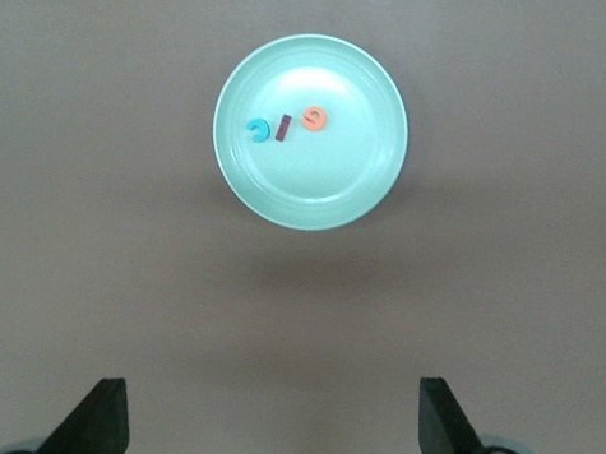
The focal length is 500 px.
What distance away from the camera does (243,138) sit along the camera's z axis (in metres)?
0.516

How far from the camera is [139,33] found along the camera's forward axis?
1.644 ft

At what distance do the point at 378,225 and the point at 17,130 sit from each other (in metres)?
0.411

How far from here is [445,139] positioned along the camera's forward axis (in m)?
0.510

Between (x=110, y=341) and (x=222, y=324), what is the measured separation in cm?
14.2

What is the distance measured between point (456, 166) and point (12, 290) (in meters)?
0.534

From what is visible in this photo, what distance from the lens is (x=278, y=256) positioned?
1.834ft

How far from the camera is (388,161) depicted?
0.505m

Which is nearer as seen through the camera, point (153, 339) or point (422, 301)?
point (422, 301)

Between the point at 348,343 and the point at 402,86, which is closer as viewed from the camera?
the point at 402,86

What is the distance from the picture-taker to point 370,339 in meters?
0.580

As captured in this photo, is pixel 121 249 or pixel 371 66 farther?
pixel 121 249

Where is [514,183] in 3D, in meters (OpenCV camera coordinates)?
(0.224, -0.047, 0.518)

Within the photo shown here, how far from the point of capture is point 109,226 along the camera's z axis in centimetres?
56.3

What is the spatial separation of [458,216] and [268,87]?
9.61 inches

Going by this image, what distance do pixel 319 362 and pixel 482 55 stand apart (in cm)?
38.4

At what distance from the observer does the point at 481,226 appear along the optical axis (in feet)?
1.750

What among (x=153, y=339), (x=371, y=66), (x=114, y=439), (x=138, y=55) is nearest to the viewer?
(x=114, y=439)

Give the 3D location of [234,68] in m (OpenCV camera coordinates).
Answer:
(-0.071, -0.165, 0.505)

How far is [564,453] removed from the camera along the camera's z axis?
0.604 meters

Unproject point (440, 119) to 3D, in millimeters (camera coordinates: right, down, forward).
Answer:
(143, -112, 505)

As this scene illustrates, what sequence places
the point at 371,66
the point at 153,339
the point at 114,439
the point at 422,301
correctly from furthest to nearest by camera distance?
the point at 153,339 > the point at 422,301 > the point at 371,66 > the point at 114,439

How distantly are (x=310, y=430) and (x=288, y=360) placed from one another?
9.9cm
